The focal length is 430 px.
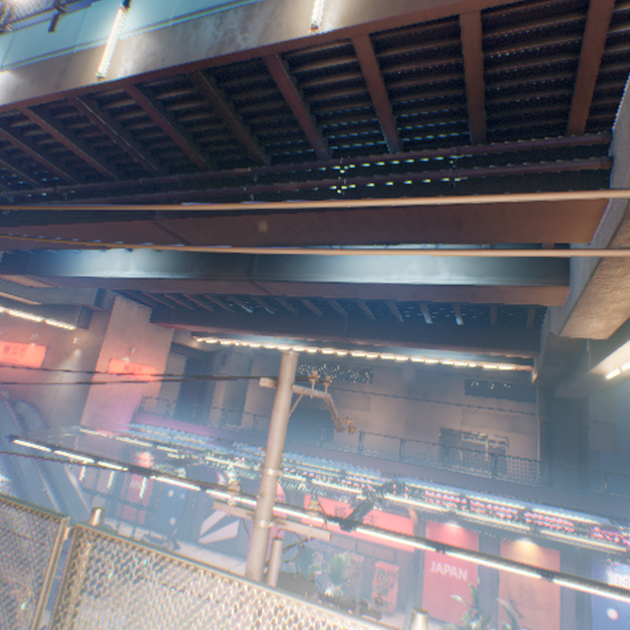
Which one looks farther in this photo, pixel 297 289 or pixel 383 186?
pixel 297 289

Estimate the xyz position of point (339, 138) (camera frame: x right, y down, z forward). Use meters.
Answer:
(0.59, -4.21, 9.88)

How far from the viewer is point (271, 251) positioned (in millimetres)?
2775

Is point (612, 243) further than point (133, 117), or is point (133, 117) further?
point (133, 117)

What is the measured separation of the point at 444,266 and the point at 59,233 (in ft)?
43.8

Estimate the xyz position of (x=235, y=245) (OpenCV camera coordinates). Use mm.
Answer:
(-2483, -2229, 13354)

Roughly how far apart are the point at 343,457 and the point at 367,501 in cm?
1306

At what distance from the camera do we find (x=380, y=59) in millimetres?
7451

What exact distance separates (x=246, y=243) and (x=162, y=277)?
297 inches

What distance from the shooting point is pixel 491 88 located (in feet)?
24.9

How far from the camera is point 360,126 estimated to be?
9.36m

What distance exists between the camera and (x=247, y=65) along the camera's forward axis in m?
8.18

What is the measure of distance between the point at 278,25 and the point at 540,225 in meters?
6.70

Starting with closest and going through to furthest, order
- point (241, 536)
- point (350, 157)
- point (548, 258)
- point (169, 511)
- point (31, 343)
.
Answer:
point (350, 157), point (548, 258), point (241, 536), point (169, 511), point (31, 343)

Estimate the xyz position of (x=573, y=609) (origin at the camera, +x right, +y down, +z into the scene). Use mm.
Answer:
(11882, 13444, 20086)

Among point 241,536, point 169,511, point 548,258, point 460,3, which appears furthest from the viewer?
point 169,511

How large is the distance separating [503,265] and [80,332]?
29.2m

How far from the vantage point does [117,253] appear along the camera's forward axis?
20555mm

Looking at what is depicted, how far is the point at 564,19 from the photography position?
6.21 meters

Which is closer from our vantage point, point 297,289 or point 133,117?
point 133,117

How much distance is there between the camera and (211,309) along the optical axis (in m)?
31.3

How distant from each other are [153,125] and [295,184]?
155 inches

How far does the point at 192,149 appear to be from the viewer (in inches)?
423
